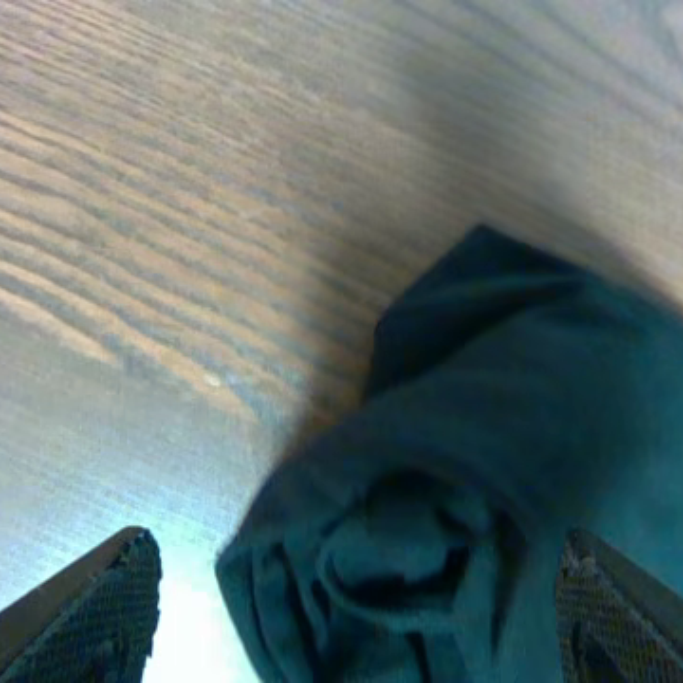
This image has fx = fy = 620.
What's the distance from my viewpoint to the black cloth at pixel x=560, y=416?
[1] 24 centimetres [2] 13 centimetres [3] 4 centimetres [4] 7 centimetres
[1] 24 centimetres
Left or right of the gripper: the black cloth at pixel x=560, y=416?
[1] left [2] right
[2] right
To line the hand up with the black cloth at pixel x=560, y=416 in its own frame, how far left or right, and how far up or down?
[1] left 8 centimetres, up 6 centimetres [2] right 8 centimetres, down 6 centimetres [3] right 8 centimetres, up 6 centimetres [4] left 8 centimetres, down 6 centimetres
[2] right 8 centimetres, down 6 centimetres
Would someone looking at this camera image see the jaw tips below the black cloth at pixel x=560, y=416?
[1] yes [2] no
[1] yes
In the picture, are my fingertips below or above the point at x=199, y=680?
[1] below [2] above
[2] above
